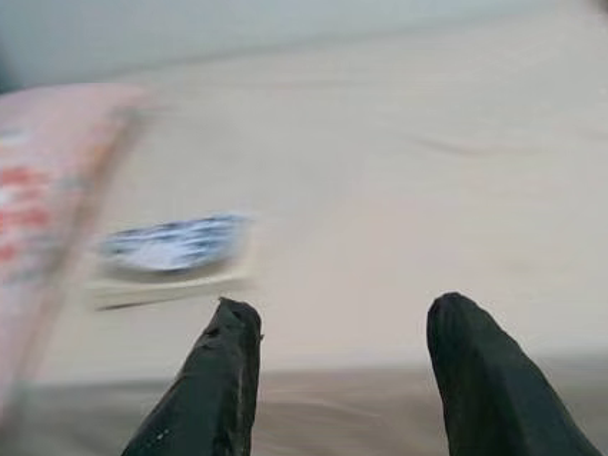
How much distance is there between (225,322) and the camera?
3.74 inches

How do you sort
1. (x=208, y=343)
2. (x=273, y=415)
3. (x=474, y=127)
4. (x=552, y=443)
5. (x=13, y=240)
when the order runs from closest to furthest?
(x=552, y=443), (x=208, y=343), (x=273, y=415), (x=13, y=240), (x=474, y=127)

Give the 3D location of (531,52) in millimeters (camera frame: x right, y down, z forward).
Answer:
(375, -289, 1003)

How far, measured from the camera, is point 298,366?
0.57 meters

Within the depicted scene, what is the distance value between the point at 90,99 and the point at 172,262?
414 millimetres

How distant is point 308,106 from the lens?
0.99m

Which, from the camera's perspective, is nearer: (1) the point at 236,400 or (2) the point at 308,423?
(1) the point at 236,400

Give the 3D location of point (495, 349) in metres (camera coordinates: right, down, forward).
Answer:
(0.027, 0.017, 0.083)

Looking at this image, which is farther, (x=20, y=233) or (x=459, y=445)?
(x=20, y=233)

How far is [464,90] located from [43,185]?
0.64m

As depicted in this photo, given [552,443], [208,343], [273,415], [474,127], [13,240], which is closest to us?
[552,443]

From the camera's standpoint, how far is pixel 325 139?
35.37 inches

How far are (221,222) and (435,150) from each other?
316mm

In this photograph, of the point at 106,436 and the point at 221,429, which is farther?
the point at 106,436

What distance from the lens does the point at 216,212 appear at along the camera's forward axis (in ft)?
2.65

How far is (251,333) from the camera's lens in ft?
0.31

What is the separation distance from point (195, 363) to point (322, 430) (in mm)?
551

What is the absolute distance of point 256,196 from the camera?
814mm

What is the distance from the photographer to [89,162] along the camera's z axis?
0.89 m

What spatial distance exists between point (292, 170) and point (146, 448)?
791mm

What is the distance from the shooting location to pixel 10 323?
65.7cm

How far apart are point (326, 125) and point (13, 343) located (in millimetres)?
546

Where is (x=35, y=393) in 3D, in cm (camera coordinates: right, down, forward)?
(-30.1, 18.6, 63.9)
